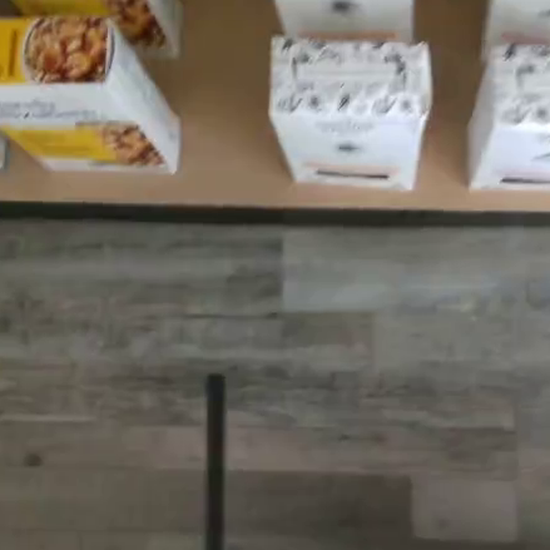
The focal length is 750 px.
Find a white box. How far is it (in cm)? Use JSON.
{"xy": [350, 100], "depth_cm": 58.5}
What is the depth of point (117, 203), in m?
0.79
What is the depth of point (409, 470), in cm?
79.1
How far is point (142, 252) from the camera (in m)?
0.84
